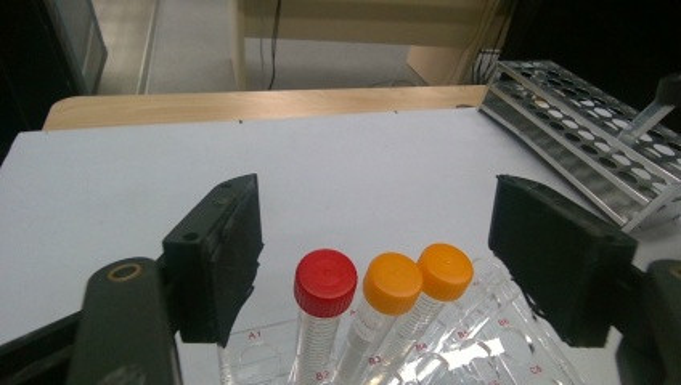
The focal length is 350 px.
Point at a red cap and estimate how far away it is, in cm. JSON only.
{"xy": [325, 284], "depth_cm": 11.2}
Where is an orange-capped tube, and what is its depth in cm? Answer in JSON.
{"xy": [394, 278], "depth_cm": 12.5}
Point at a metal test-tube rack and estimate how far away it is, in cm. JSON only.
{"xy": [566, 117], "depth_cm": 41.2}
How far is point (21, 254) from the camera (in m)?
0.237
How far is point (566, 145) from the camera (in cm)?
38.7
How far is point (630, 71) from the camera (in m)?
1.050
